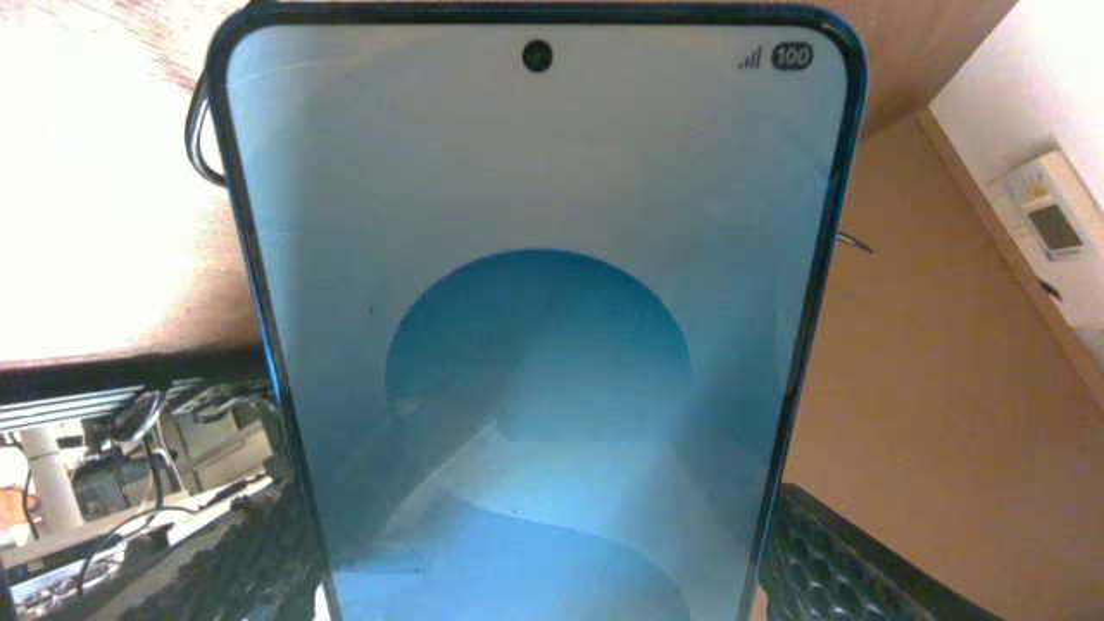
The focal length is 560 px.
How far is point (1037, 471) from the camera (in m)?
0.782
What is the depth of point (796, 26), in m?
0.061
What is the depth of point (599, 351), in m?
0.076
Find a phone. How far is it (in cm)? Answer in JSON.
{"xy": [539, 178], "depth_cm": 6.7}
